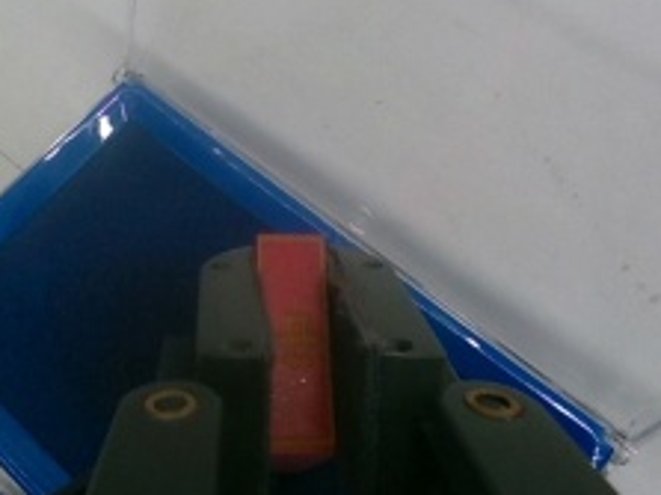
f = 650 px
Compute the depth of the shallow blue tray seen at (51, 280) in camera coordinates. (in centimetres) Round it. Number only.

13

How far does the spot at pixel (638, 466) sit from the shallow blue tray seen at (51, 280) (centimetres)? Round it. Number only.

13

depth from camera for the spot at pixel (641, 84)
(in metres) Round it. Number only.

0.18

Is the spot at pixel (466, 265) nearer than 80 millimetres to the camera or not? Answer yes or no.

no

